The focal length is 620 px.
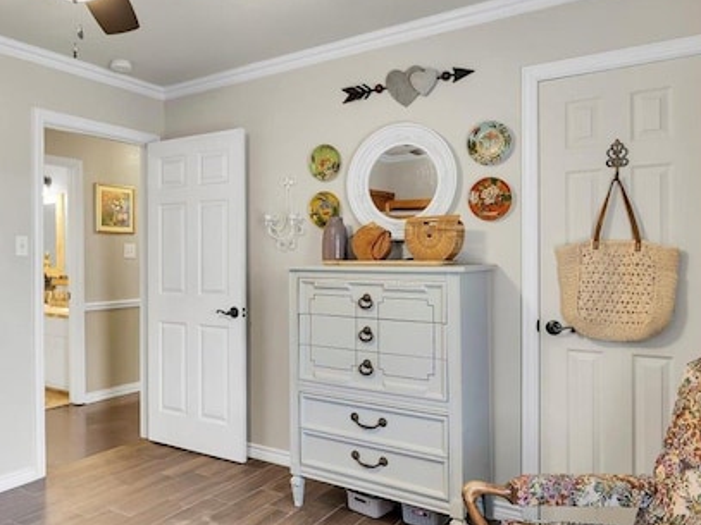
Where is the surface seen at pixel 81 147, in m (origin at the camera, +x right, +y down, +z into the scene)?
(-2.30, -0.99, 5.09)

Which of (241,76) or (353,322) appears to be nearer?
(353,322)

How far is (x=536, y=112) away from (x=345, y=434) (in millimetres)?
1757

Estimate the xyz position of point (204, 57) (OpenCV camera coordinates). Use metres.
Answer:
(-0.87, -1.21, 3.58)

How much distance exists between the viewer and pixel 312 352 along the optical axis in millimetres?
3126

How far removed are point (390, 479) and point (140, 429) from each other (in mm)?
2221

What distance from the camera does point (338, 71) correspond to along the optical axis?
139 inches

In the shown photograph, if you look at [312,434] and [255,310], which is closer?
[312,434]

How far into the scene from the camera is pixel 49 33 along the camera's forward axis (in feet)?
10.2

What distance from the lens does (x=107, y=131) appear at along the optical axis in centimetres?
379

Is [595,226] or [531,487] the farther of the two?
[595,226]

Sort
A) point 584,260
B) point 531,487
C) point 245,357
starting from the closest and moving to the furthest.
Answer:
1. point 531,487
2. point 584,260
3. point 245,357

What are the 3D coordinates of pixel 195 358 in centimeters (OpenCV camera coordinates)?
(-99, 61, 387)

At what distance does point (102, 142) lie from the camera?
5.23m

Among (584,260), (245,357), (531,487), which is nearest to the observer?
(531,487)

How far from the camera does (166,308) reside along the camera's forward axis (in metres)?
3.99

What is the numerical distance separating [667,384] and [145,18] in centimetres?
288

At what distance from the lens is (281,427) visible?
377 cm

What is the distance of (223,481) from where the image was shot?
345 cm

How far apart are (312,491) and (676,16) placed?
2795 mm

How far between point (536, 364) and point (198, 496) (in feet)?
6.01

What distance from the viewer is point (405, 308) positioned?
9.39ft

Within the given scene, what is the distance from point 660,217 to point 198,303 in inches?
99.7
